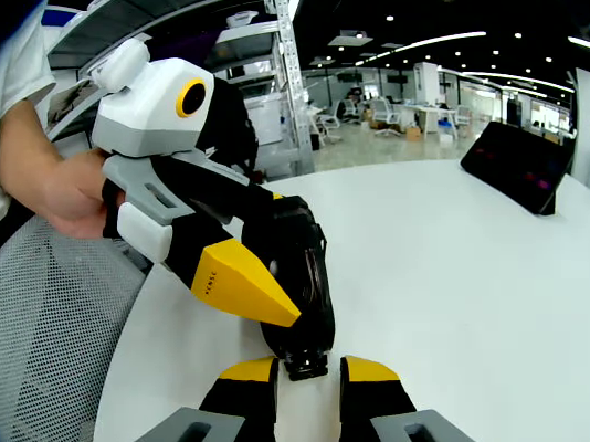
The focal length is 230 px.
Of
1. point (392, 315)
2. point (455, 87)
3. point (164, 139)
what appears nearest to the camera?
point (164, 139)

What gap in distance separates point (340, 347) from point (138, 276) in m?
0.269

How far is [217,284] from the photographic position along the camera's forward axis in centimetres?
9.3

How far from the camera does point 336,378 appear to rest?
0.423 ft

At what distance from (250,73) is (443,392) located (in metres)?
2.404

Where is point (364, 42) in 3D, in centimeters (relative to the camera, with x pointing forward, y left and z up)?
(404.7, -147.2, 415.4)

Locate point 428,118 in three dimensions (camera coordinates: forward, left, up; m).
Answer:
(3.547, -2.419, 1.967)

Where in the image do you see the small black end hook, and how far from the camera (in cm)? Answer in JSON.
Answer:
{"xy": [307, 365], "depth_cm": 12.3}

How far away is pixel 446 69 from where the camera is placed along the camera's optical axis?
3.883 metres

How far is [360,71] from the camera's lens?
15.890 feet

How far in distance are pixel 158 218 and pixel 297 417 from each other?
0.136 meters

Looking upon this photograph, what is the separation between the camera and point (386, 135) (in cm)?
387.1

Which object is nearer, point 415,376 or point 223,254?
point 223,254

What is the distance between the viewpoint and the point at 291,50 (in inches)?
27.86

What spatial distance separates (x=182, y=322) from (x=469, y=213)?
384 mm

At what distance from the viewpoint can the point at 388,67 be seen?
468.9 cm

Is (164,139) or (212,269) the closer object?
(212,269)

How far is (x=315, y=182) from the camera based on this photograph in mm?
454
